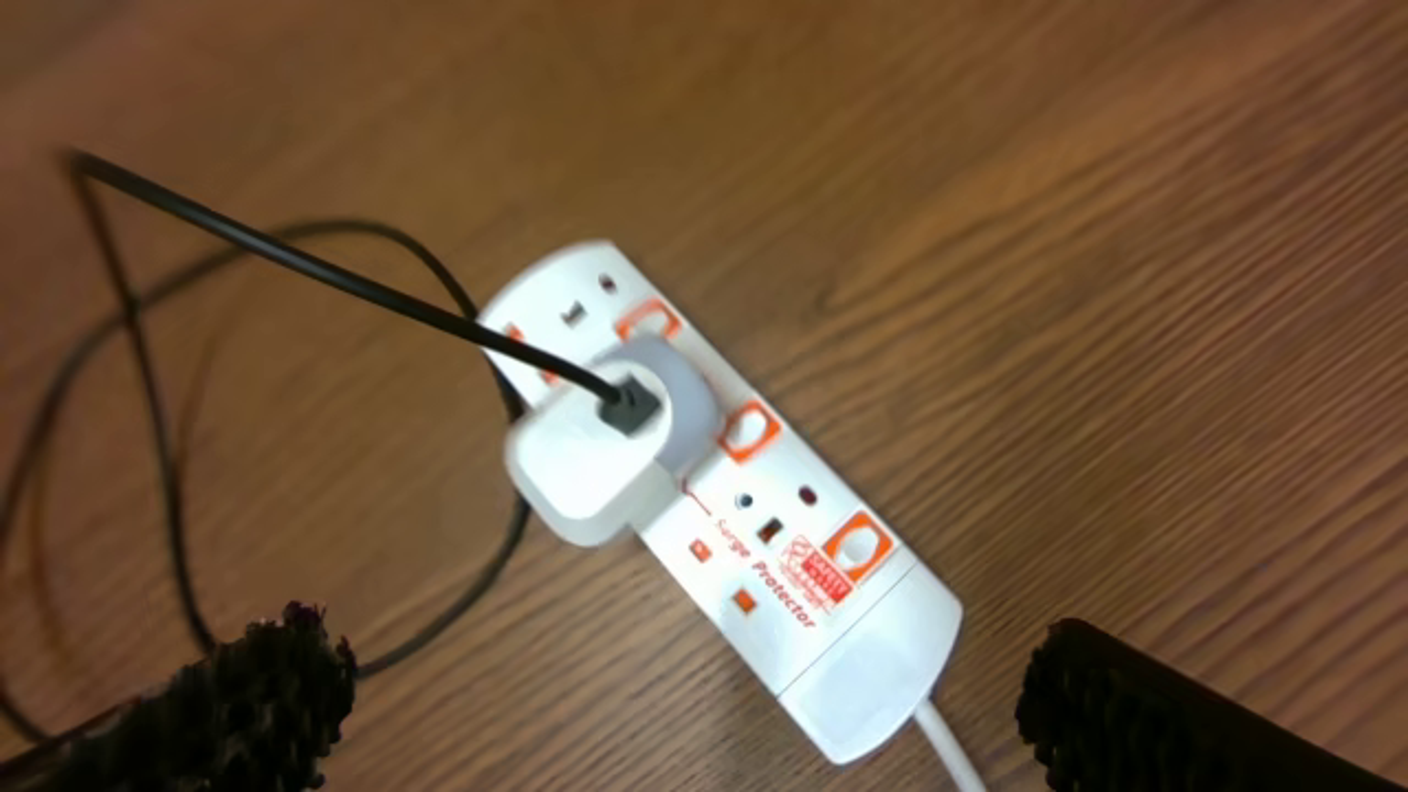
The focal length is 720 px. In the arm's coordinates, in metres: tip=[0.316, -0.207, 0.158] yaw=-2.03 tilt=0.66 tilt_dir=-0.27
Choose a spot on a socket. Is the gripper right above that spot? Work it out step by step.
Socket: at (819, 592)
Where the gripper would land: (763, 592)
Offset right in the picture ≈ 0.018 m
Offset up in the picture ≈ 0.000 m
Picture right, in the arm's axes = (cos(yaw), sin(yaw)) = (cos(-2.03), sin(-2.03)) = (-0.443, -0.896)
Picture up, in the arm's axes = (-sin(yaw), cos(yaw)) = (0.896, -0.443)
Move = offset right × picture right + offset up × picture up = 0.018 × (-0.443, -0.896) + 0.000 × (0.896, -0.443) = (-0.008, -0.016) m
Target = tip + move = (0.316, -0.207) + (-0.008, -0.016) = (0.308, -0.223) m
Distance to move = √((-0.008)² + (-0.016)²) = 0.018 m
Lined up (within 0.02 m)? 0.018 < 0.02, so yes
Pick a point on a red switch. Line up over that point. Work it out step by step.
Red switch: at (751, 430)
Where the gripper would land: (763, 592)
Offset right in the picture ≈ -0.004 m
Offset up in the picture ≈ 0.055 m
Picture right, in the arm's axes = (cos(yaw), sin(yaw)) = (cos(-2.03), sin(-2.03)) = (-0.443, -0.896)
Picture up, in the arm's axes = (-sin(yaw), cos(yaw)) = (0.896, -0.443)
Move = offset right × picture right + offset up × picture up = -0.004 × (-0.443, -0.896) + 0.055 × (0.896, -0.443) = (0.051, -0.021) m
Target = tip + move = (0.316, -0.207) + (0.051, -0.021) = (0.367, -0.228) m
Distance to move = √(0.051² + (-0.021)²) = 0.055 m
Lined up before the move (within 0.02 m)? 0.055 ≥ 0.02, so no
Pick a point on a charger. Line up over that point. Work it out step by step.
Charger: at (309, 262)
Where the gripper would land: (763, 592)
Offset right in the picture ≈ -0.090 m
Offset up in the picture ≈ 0.074 m
Picture right, in the arm's axes = (cos(yaw), sin(yaw)) = (cos(-2.03), sin(-2.03)) = (-0.443, -0.896)
Picture up, in the arm's axes = (-sin(yaw), cos(yaw)) = (0.896, -0.443)
Move = offset right × picture right + offset up × picture up = -0.090 × (-0.443, -0.896) + 0.074 × (0.896, -0.443) = (0.106, 0.048) m
Target = tip + move = (0.316, -0.207) + (0.106, 0.048) = (0.422, -0.159) m
Distance to move = √(0.106² + 0.048²) = 0.116 m
Lined up before the move (within 0.02 m)? 0.116 ≥ 0.02, so no
